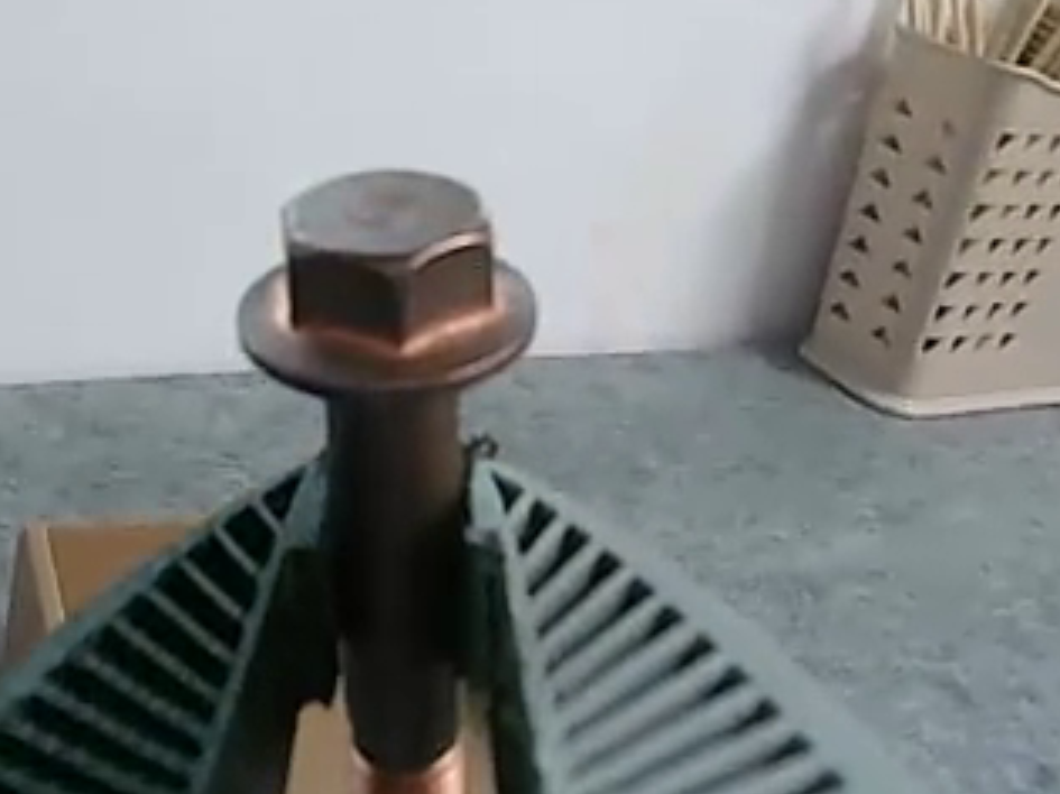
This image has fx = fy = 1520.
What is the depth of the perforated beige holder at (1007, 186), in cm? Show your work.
Actual span ≈ 16.7 cm
Edge pixels: (950, 411), (1045, 77)
Span in pixels = √((1045 − 950)² + (411 − 77)²) = 347 px
Depth = focal length × actual span ÷ span in pixels = 1520 × 16.7 ÷ 347 = 73.2 cm
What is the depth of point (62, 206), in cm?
53.2
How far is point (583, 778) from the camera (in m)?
0.085
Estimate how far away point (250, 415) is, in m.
0.559
